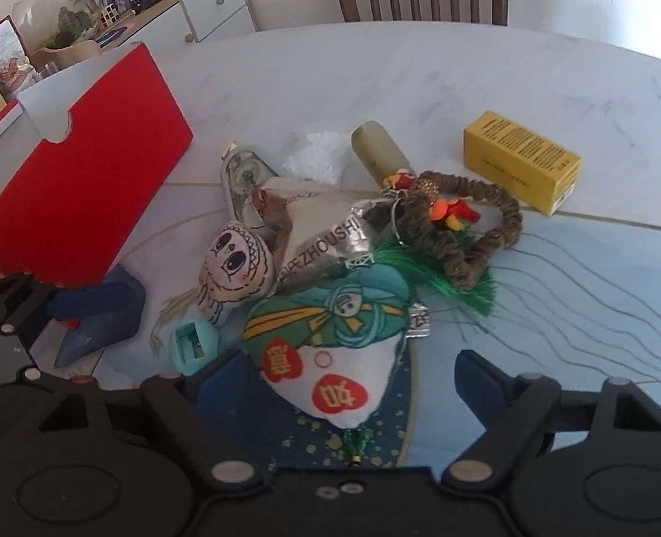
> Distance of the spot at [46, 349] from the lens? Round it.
25 cm.
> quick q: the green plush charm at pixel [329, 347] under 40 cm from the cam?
Yes.
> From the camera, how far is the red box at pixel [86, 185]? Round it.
25 cm.
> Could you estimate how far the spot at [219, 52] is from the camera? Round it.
48 cm.
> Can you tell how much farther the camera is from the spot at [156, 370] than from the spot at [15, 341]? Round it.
8 cm.
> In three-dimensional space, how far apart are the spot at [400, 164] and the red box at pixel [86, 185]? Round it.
22 cm.
